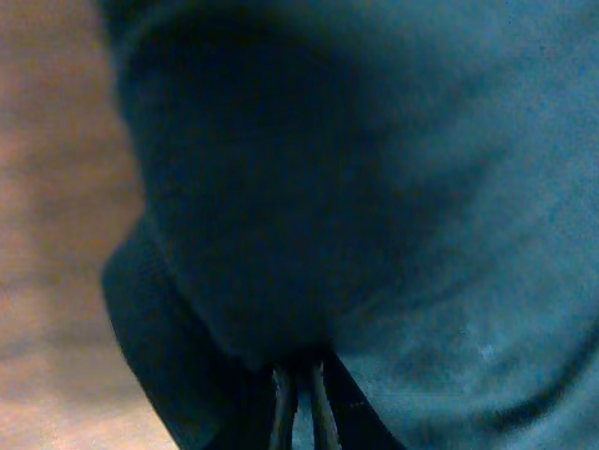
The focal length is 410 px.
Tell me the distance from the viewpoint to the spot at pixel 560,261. 10.6 centimeters
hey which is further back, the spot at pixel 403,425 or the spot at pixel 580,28 The spot at pixel 403,425
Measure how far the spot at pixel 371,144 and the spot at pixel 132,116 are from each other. 5.1 centimeters
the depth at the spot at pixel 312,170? 8.9 centimeters
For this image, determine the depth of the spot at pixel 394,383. 10.8 centimeters
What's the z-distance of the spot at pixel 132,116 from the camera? 8.3 centimeters
